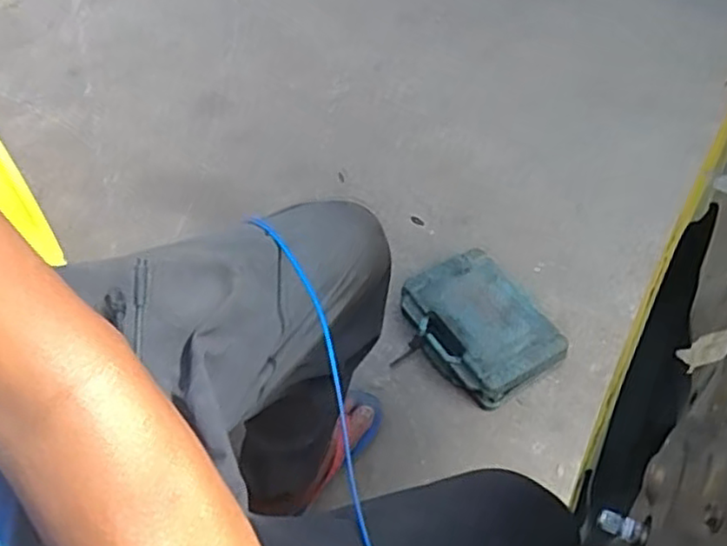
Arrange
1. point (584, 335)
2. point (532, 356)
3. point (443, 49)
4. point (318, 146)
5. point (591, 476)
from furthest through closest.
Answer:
point (443, 49) → point (318, 146) → point (584, 335) → point (532, 356) → point (591, 476)

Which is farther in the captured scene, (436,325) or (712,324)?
(436,325)

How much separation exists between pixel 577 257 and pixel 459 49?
55.6 cm

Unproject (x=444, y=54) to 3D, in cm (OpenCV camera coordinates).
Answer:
(18.0, -48.7, 151.0)

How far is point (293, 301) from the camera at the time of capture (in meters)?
0.57

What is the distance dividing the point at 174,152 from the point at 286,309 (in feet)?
2.87

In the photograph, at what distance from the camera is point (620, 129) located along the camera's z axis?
142.9 cm

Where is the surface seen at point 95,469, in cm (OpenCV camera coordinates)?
(-11.0, 8.1, 28.2)

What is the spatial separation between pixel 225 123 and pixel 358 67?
13.05 inches

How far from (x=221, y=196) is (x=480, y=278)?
1.645ft

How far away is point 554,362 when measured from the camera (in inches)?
41.99

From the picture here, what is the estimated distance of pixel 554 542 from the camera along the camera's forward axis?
1.569 ft

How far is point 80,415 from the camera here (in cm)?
28.0

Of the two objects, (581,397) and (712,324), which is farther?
(581,397)

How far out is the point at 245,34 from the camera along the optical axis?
164.1 cm

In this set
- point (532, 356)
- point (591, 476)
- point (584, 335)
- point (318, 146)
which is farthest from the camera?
point (318, 146)

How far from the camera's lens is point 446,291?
110.5cm

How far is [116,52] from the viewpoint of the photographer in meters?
1.54

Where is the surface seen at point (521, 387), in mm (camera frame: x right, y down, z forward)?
(245, 177, 1047)

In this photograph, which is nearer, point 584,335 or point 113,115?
point 584,335

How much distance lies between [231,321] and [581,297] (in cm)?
78.9

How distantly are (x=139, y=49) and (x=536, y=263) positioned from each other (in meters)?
1.02

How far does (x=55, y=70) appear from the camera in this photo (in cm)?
148.4
